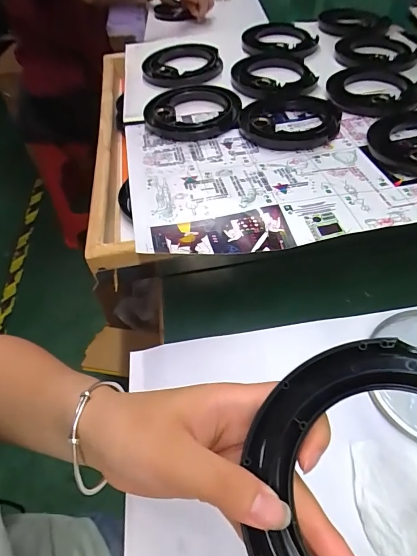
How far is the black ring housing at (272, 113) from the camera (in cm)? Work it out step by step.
Opposite edges: (238, 125), (340, 121)
True size ≈ 13.5 cm
Size in pixels = √((340 - 238)² + (125 - 121)²) = 102 px
Focal length ≈ 370 px
Distance = focal length · true size / size in pixels = 370 · 13.5 / 102 = 49.0 cm
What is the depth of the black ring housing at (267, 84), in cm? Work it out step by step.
Opposite edges: (231, 84), (315, 75)
True size ≈ 13.0 cm
Size in pixels = √((315 - 231)² + (84 - 75)²) = 84 px
Distance = focal length · true size / size in pixels = 370 · 13.0 / 84 = 57.3 cm
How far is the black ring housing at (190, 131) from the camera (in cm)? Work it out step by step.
Opposite edges: (144, 118), (241, 108)
True size ≈ 13.4 cm
Size in pixels = √((241 - 144)² + (118 - 108)²) = 98 px
Distance = focal length · true size / size in pixels = 370 · 13.4 / 98 = 50.6 cm
